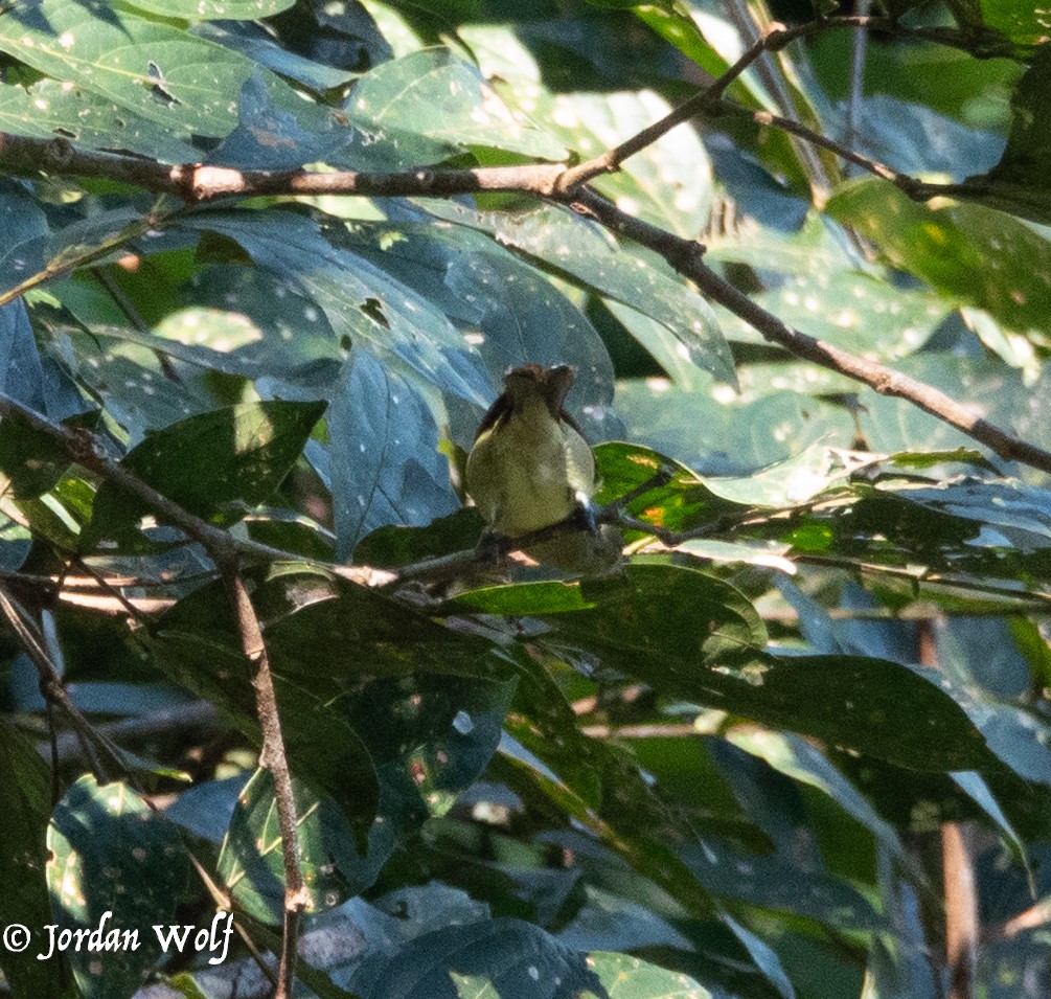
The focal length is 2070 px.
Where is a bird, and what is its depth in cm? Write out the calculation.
Location: (541, 471)
Endpoints: (508, 372), (572, 570)
Size in the image = sqrt((572 - 508)**2 + (570 - 372)**2) = 208 px
Actual size ~ 8.1 cm
Distance from the camera = focal length * actual size / size in the image = 2070 * 8.1 / 208 = 80.6 cm
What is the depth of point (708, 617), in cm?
78.5
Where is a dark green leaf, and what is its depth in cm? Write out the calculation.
Location: (609, 275)
Endpoints: (430, 204), (732, 364)
Size in the image = sqrt((732 - 430)**2 + (364 - 204)**2) = 342 px
Actual size ~ 15.3 cm
Distance from the camera = focal length * actual size / size in the image = 2070 * 15.3 / 342 = 92.6 cm
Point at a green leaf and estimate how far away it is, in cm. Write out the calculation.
Location: (739, 663)
Endpoints: (461, 596), (991, 756)
Size in the image = sqrt((991 - 461)**2 + (756 - 596)**2) = 554 px
Actual size ~ 21.1 cm
Distance from the camera = focal length * actual size / size in the image = 2070 * 21.1 / 554 = 78.8 cm
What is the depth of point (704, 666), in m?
0.79
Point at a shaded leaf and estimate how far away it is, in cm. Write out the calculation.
Location: (213, 451)
Endpoints: (91, 519), (323, 411)
Size in the image = sqrt((323 - 91)**2 + (519 - 411)**2) = 256 px
Actual size ~ 9.4 cm
Distance from the camera = focal length * actual size / size in the image = 2070 * 9.4 / 256 = 76.0 cm
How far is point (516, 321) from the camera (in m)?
0.95
